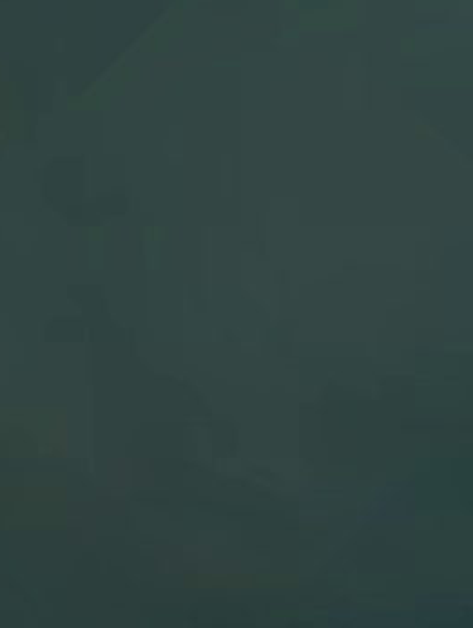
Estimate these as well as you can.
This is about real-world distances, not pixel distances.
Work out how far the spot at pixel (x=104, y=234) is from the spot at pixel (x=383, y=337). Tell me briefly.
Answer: Around 4.6 cm, point to point.
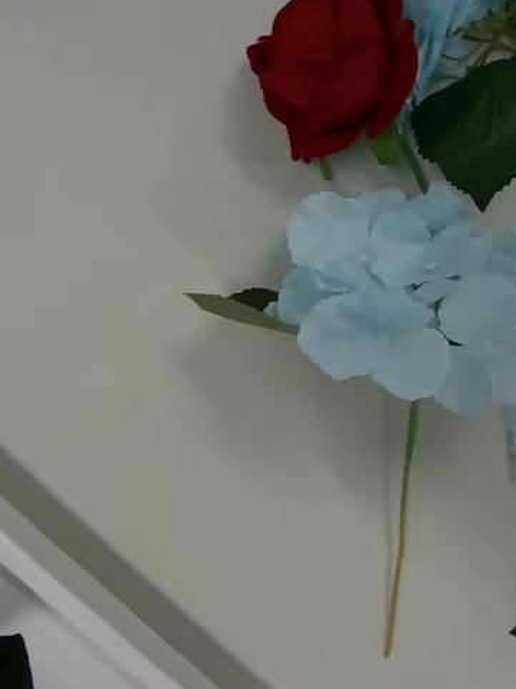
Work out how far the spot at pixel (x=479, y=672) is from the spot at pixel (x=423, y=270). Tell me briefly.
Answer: Around 28.9 cm, point to point.
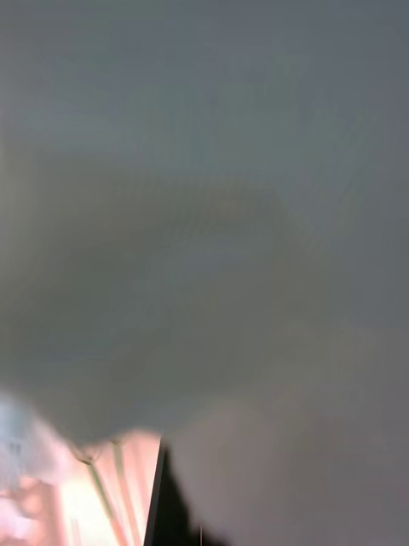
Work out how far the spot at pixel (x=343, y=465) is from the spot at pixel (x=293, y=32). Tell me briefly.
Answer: Around 53.8 cm, point to point.
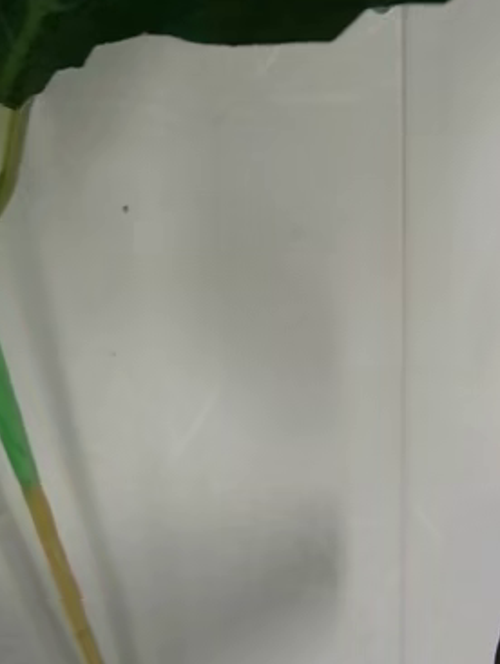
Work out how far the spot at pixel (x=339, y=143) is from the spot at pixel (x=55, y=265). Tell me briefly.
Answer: Around 4.6 cm, point to point.
